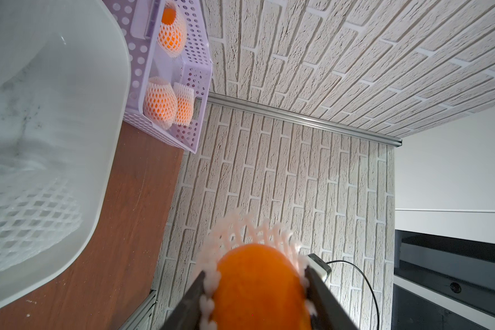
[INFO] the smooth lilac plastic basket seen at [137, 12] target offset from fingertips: Left 15.7cm, up 14.7cm and forward 24.0cm.
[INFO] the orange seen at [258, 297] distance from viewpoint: 7.4cm.
